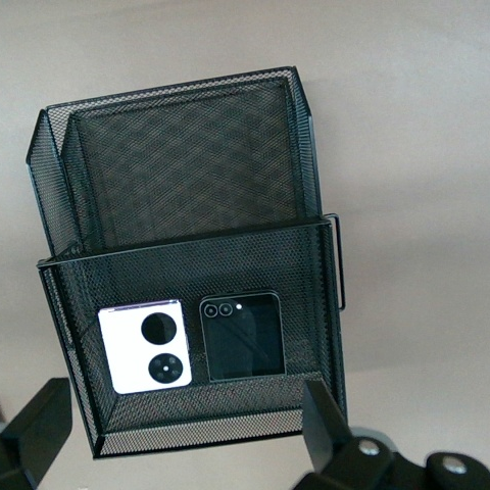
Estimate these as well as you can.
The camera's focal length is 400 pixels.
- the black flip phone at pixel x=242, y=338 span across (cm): 7
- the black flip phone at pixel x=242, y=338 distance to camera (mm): 354
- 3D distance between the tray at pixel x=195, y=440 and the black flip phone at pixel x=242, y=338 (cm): 12
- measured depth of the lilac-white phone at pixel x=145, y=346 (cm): 36
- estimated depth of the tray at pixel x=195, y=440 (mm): 379
